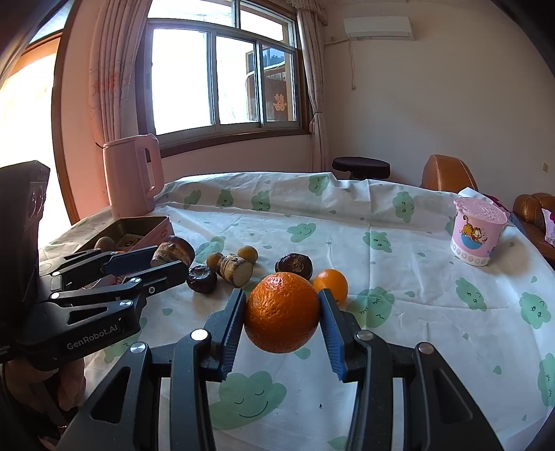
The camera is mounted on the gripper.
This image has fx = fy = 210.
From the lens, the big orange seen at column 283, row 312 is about 9.5 centimeters away.
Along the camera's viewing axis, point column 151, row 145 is 41.3 centimeters out.
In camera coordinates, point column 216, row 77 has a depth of 121.3 centimeters.
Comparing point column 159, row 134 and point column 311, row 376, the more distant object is point column 159, row 134.
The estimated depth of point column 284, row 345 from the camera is 9.5 centimeters.
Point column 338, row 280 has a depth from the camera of 19.9 centimeters.
